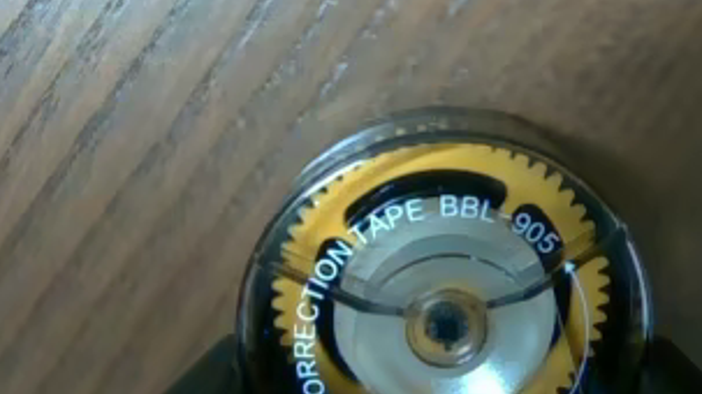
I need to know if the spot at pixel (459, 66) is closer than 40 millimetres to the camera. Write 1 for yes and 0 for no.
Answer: 0
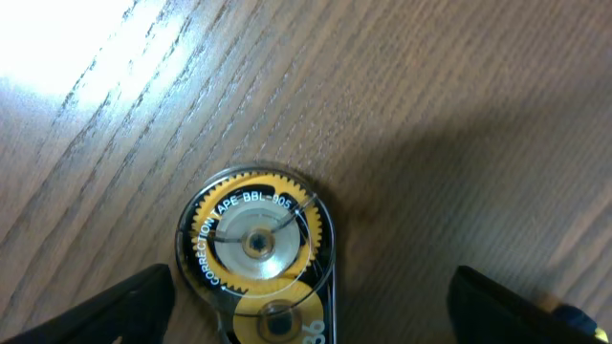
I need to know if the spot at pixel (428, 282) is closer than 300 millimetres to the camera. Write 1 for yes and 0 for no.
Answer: 1
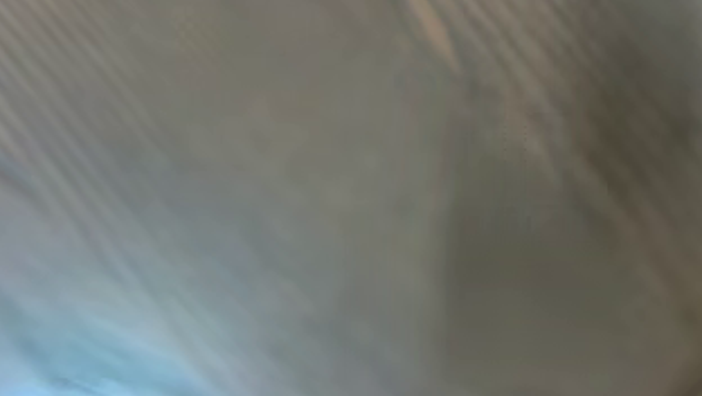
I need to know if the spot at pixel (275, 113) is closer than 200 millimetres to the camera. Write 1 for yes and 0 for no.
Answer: 0
